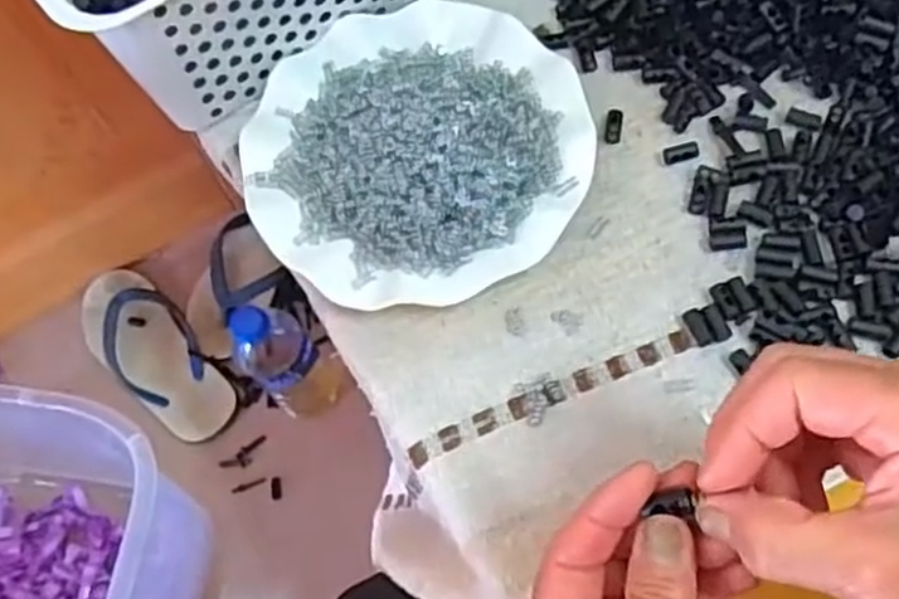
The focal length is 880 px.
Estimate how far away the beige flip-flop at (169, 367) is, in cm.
96.1
